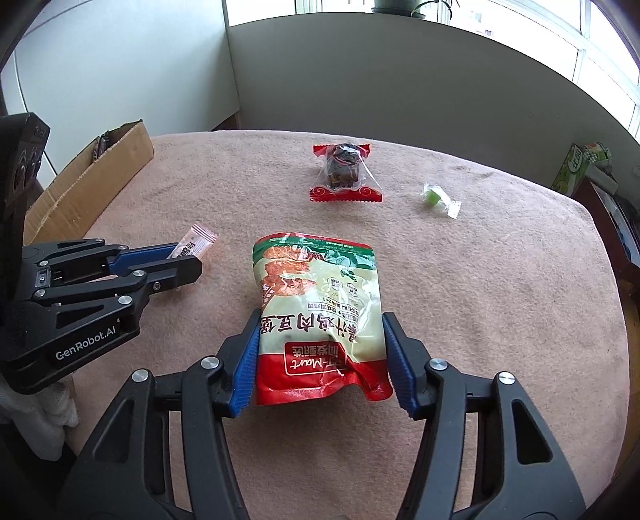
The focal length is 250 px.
Prompt: Please determine how far apart the spot at pixel (331, 377) and the spot at pixel (333, 414) are. Report lengths in meters. A rough figure will do.
Response: 0.04 m

Prompt: Along the viewing direction, how far away is the spot at pixel (331, 377)? Report lengths in meters. A rough figure will do.
Response: 0.09 m

Prompt: If you stretched a string from the spot at pixel (279, 318) straight to the spot at pixel (254, 446), how long would it be? Report lengths in meters. A rough figure will do.
Response: 0.07 m

Prompt: What's the z-distance of the spot at pixel (284, 147) from the camera? Report lengths in meters. A rough figure will do.
Response: 0.26 m

Prompt: How far off is the spot at pixel (279, 318) from whoever took this picture? Report lengths in meters. A rough figure will do.
Response: 0.10 m

Prompt: Which sits in front relative to the camera, the spot at pixel (295, 436) or the spot at pixel (183, 192)?
Response: the spot at pixel (295, 436)

Prompt: Can you estimate how far the spot at pixel (183, 192) is from the spot at pixel (295, 436)? Report lengths in meters. A rough figure will do.
Response: 0.24 m

